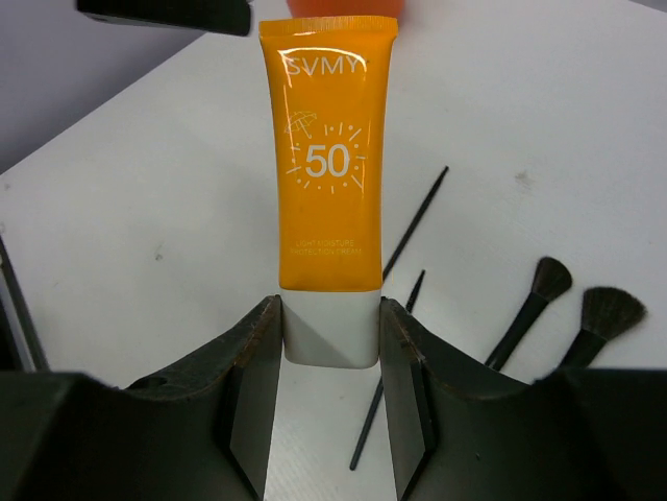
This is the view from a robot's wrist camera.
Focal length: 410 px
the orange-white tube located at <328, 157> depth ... 13cm
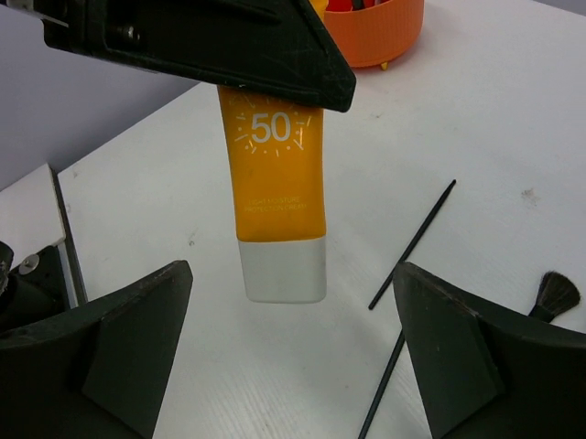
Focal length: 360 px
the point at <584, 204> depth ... 32cm
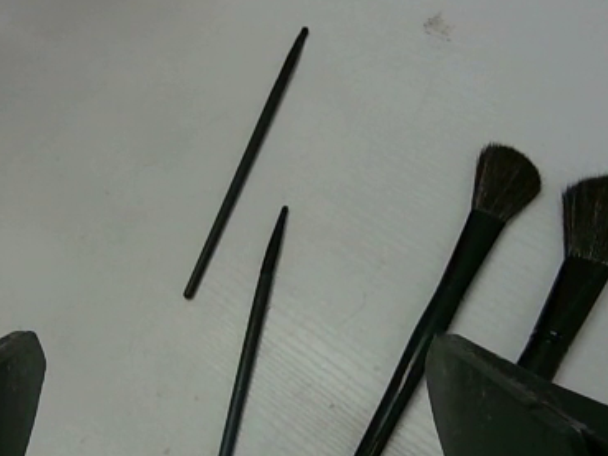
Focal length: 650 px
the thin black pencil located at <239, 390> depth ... 27cm
